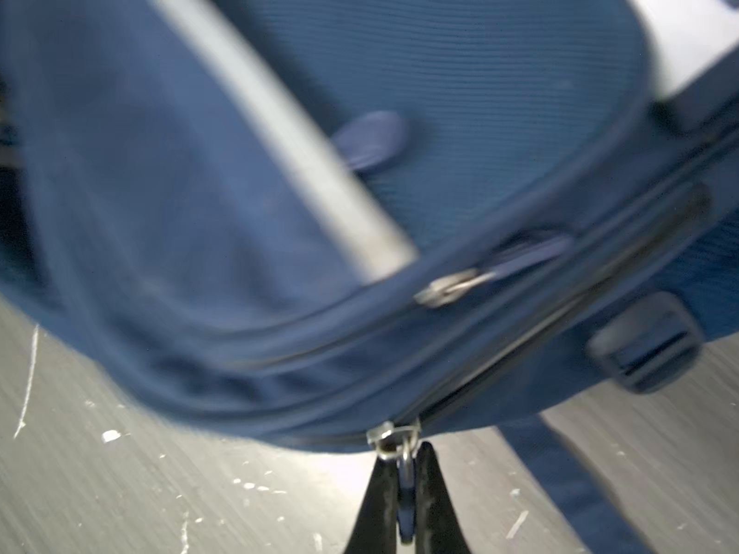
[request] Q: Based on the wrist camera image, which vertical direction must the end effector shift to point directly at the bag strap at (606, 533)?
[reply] Down
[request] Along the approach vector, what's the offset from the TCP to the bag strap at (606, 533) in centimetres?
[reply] Approximately 2.6 cm
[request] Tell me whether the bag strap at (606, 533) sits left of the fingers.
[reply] No
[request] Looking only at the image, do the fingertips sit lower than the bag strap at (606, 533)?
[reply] No
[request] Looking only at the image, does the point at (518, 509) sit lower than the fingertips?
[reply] Yes
